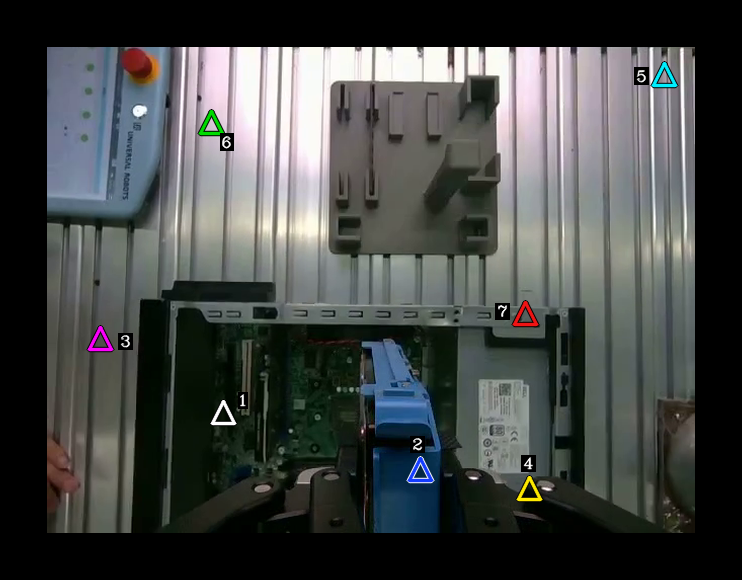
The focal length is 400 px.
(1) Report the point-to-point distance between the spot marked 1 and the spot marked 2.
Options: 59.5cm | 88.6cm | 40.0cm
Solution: 40.0cm
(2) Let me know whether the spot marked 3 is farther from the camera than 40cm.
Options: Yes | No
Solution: Yes
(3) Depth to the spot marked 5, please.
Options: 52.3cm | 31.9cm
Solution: 52.3cm
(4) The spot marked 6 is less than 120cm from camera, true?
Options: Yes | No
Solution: Yes
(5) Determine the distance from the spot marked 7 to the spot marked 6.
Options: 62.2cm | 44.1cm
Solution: 44.1cm
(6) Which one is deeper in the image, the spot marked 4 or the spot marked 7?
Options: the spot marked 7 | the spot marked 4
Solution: the spot marked 7
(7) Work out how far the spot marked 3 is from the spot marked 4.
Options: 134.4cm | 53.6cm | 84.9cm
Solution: 53.6cm
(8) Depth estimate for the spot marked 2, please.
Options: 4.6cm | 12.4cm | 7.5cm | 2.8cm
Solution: 12.4cm
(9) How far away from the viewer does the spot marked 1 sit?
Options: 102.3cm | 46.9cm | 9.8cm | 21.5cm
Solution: 46.9cm
